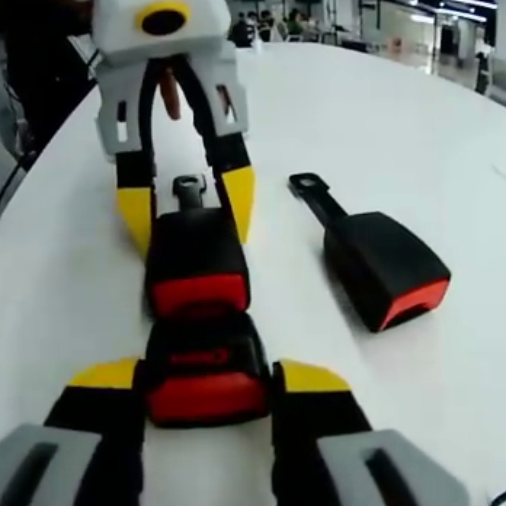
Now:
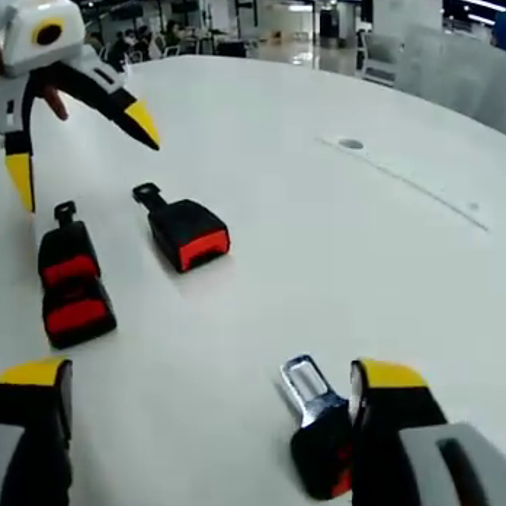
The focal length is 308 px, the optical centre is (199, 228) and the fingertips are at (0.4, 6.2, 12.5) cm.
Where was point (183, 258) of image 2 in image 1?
[391, 313]
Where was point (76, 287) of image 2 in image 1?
[214, 344]
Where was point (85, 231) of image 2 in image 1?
[225, 228]
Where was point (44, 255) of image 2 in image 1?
[156, 256]
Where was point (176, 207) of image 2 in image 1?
[373, 227]
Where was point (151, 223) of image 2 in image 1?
[330, 240]
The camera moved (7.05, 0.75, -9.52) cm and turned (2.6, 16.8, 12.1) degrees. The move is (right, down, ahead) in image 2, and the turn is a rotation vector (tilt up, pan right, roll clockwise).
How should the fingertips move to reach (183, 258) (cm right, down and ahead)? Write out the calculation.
In image 1: (391, 313)
Lens distortion: too large to triangulate
Depth ≈ 23.5 cm
Right of the camera = (x - centre x) × depth / focal length = (183 - 199) × 23.5 / 308 = -1.2 cm
Down from the camera = (y - centre y) × depth / focal length = (258 - 228) × 23.5 / 308 = 2.3 cm
Offset = (right, down, depth) - fingertips = (-1.2, 2.3, 23.5) - (0.4, 6.2, 12.5) = (-1.6, -3.9, 11.0) cm
If I closed now, would that point be between the fingertips? no
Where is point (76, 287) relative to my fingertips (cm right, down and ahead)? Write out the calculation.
In image 1: (214, 344)
Lens distortion: small
Without the rotation = (214, 344) rotated by (-2.6, -16.8, -12.1) degrees = (149, 366)
Disparity in y = 366 - 287 = 79 px
Pixels from centre = 366 - 228 = 138 px
Depth = (focal length × move down - pixels from centre × move ahead) / disparity = (308 × 0.75 - 138 × (-9.52)) / 79 = (231 - (-1313.76)) / 79 = 1544.76 / 79 = 19.6 cm
Right of the camera ≈ -8.4 cm
Down from the camera ≈ 4.0 cm
Offset = (right, down, depth) - fingertips = (-8.4, 4.0, 19.6) - (0.4, 6.2, 12.5) = (-8.8, -2.2, 7.1) cm
If I closed now, would that point be between the fingertips? no
